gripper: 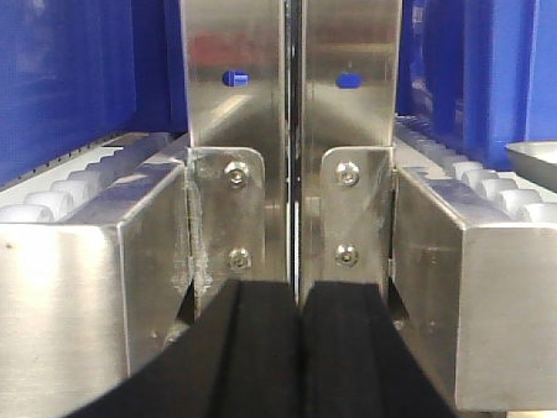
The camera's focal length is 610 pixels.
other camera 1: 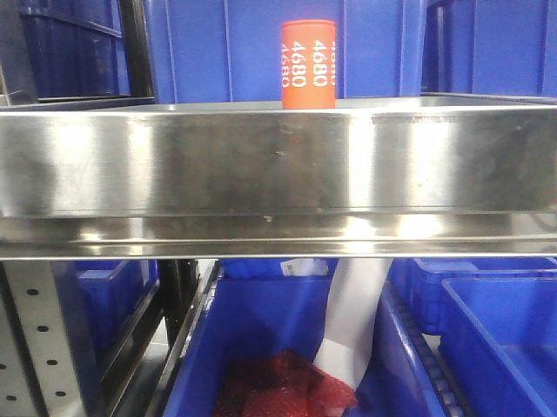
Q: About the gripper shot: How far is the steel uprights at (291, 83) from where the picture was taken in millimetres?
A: about 314 mm
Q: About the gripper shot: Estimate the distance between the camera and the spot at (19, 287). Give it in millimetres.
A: about 203 mm
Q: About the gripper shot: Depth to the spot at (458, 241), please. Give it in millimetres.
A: about 225 mm
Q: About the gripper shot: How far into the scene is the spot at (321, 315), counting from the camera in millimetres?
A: about 101 mm
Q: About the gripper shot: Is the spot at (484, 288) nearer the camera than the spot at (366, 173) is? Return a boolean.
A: true
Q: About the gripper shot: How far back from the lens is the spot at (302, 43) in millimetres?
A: about 311 mm
